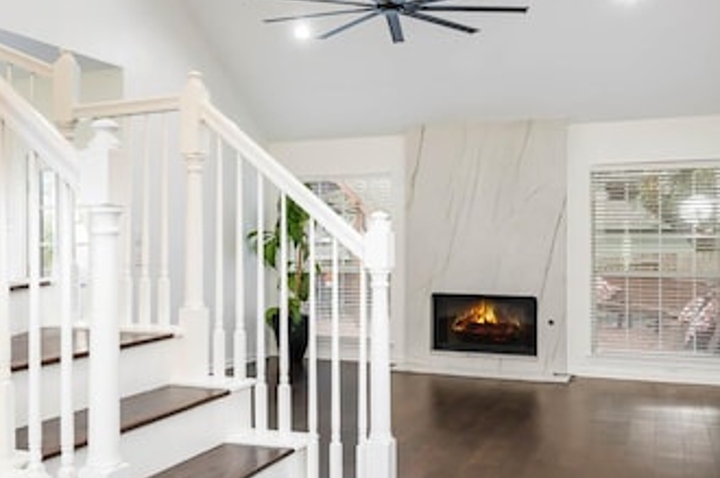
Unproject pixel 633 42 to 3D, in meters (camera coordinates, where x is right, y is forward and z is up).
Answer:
(2.23, 6.34, 1.60)

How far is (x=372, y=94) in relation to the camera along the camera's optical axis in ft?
24.3

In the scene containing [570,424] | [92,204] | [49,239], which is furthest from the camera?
[570,424]

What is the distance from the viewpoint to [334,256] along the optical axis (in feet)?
9.30

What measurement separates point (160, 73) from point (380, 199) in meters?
2.80

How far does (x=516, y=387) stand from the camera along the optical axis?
22.5ft

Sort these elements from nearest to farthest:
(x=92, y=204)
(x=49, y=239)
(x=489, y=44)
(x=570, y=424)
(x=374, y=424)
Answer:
(x=92, y=204), (x=374, y=424), (x=49, y=239), (x=570, y=424), (x=489, y=44)

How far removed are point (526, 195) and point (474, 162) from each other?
60cm

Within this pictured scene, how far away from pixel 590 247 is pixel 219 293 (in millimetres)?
5043

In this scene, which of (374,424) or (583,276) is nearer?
(374,424)

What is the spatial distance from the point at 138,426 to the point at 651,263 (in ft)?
19.6

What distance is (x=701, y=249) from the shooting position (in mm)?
7105

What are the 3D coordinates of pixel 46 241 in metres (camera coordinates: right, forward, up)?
(-1.90, 4.56, -0.01)

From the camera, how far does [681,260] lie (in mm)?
7162

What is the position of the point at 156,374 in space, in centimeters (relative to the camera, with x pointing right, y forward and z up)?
(-79, 293, -52)

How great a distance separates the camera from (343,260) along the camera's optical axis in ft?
26.5

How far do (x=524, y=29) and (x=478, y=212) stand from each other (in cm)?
188

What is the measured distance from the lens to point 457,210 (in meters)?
7.56

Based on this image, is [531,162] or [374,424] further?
[531,162]

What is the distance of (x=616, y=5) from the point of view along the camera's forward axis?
6.04 metres

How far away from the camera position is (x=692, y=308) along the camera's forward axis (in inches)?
281

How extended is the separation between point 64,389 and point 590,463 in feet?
11.5
